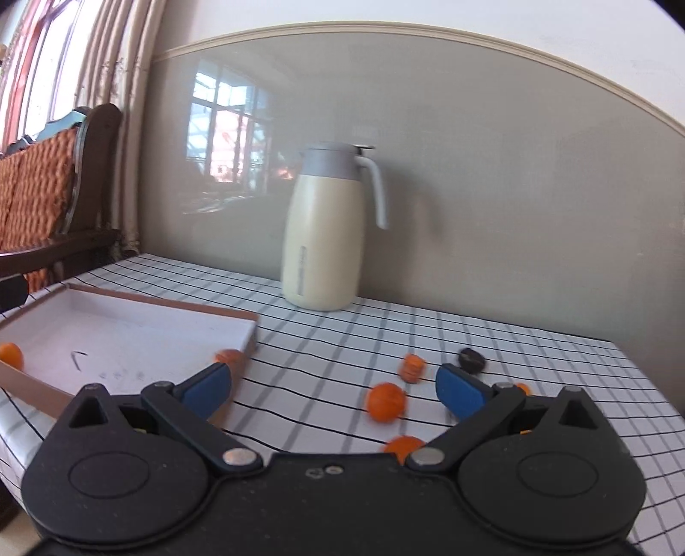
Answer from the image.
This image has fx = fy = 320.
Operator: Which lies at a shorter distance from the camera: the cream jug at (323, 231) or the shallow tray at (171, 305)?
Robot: the shallow tray
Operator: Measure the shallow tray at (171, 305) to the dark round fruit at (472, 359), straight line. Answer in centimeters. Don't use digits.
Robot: forty centimetres
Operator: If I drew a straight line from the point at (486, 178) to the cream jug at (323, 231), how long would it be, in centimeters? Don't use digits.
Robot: thirty-three centimetres
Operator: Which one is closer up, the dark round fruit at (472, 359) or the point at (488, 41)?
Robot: the dark round fruit at (472, 359)
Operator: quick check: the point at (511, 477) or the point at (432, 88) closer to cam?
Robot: the point at (511, 477)
